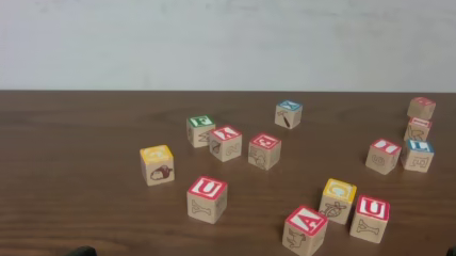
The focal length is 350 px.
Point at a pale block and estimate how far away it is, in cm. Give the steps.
Pixel: (207, 192)
Edges: (186, 194), (226, 205)
Size in the image = sqrt((226 - 186)^2 + (205 - 194)^2) = 41 px
True size: about 4.2 cm
Depth = focal length * true size / size in the image = 350 * 4.2 / 41 = 35.9 cm
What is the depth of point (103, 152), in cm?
42.3
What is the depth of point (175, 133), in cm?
47.5
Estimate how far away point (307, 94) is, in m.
0.633
